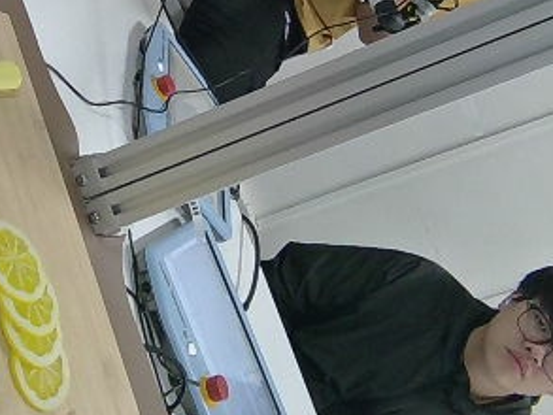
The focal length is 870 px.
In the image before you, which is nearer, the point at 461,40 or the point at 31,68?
the point at 461,40

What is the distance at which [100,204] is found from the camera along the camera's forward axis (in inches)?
27.71

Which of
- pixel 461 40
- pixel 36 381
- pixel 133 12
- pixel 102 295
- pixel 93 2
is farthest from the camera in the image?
pixel 133 12

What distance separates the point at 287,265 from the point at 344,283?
0.118 m

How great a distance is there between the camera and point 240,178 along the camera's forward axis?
678 millimetres

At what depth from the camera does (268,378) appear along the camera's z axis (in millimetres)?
1202

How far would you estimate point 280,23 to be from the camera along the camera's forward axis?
5.486ft

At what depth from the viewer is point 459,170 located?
255.5 centimetres

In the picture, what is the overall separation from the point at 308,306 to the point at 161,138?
3.485ft

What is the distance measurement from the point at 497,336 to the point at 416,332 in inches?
5.99

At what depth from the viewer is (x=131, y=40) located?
1.234 metres

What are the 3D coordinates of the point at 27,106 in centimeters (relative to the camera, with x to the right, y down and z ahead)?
(-19.1, -7.6, 65.1)

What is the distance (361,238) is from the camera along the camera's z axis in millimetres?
2653

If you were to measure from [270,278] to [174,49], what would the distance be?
0.585 m

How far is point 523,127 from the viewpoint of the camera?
2497 mm

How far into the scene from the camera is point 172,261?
1.052 metres

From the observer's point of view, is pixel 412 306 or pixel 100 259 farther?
pixel 412 306

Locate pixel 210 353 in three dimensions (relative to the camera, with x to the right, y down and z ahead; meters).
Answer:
(-0.080, 0.174, 1.063)

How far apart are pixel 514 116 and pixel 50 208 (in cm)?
205.4

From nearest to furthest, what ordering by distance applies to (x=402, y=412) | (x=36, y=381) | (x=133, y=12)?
(x=36, y=381), (x=133, y=12), (x=402, y=412)

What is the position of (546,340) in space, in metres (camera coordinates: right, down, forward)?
(0.435, 0.212, 1.505)

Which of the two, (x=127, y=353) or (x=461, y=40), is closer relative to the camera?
(x=461, y=40)

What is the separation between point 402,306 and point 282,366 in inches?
15.28
